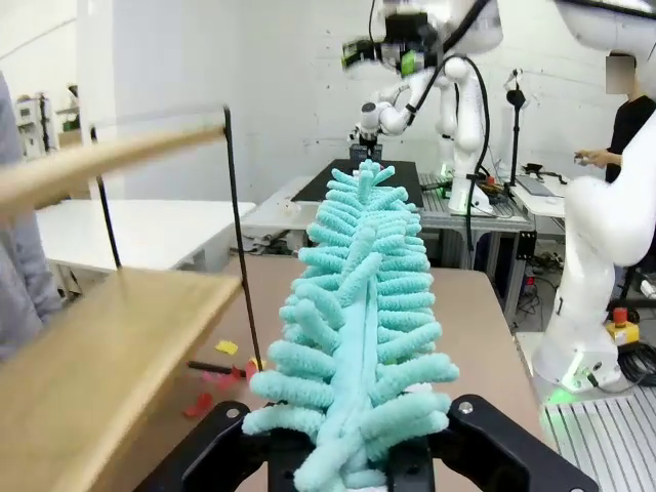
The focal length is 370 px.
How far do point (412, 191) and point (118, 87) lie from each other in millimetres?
1538

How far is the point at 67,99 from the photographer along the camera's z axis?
309.4cm

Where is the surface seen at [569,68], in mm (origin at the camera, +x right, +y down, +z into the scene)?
(2156, -1642, 2535)

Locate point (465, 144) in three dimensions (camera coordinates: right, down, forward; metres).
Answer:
(0.622, -0.488, 1.559)

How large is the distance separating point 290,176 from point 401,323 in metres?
3.280

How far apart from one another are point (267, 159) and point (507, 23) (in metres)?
2.496

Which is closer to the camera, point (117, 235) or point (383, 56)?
point (383, 56)

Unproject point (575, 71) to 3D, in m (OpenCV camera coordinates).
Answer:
(2.229, -1.628, 2.538)

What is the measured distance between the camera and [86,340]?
31.8 cm

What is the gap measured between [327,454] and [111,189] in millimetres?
1902

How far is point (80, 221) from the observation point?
122.9 centimetres

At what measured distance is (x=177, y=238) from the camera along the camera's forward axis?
1022 millimetres

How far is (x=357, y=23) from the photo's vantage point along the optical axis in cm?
275.9

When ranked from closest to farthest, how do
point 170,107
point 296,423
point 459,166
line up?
point 296,423 → point 459,166 → point 170,107

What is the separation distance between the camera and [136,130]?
5.321ft

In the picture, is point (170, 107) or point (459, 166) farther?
point (170, 107)

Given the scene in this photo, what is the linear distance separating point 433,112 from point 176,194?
6.778ft

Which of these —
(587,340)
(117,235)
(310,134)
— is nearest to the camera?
(587,340)

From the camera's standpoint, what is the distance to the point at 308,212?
183.7cm

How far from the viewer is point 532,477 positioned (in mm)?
66

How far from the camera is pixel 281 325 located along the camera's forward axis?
0.626m

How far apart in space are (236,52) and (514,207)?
2.407 meters

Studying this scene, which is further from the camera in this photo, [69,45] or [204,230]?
[69,45]
